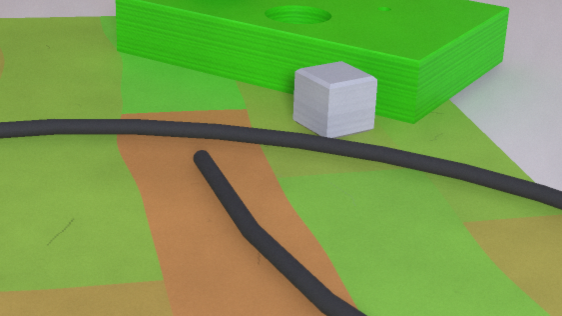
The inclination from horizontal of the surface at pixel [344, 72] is 0 deg.
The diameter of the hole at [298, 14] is 1.0 inches.
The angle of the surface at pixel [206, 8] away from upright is 90 deg.
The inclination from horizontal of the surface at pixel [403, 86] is 90 deg.
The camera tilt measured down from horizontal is 23 deg.
